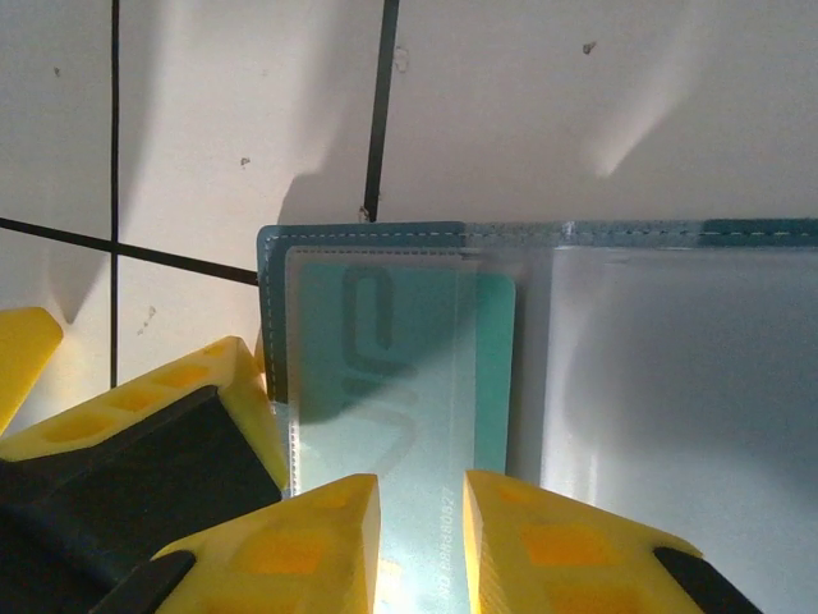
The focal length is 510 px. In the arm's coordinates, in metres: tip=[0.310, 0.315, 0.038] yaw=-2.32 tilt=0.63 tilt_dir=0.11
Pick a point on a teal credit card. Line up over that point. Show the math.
Teal credit card: pixel (401, 354)
Spot straight below the gripper: (468, 458)
Offset right in the image ≈ -0.015 m
Offset up in the image ≈ 0.022 m
Image right, in the arm's axes = (cos(yaw), sin(yaw)) = (cos(-2.32), sin(-2.32)) = (-0.681, -0.732)
Image up, in the arm's axes = (-sin(yaw), cos(yaw)) = (0.732, -0.681)
Move = offset right × image right + offset up × image up = -0.015 × (-0.681, -0.732) + 0.022 × (0.732, -0.681) = (0.026, -0.004) m
New position = tip + move = (0.310, 0.315) + (0.026, -0.004) = (0.336, 0.311) m
Distance to move = √(0.026² + (-0.004)²) = 0.026 m
Lined up already (within 0.02 m)? 0.026 ≥ 0.02, so no
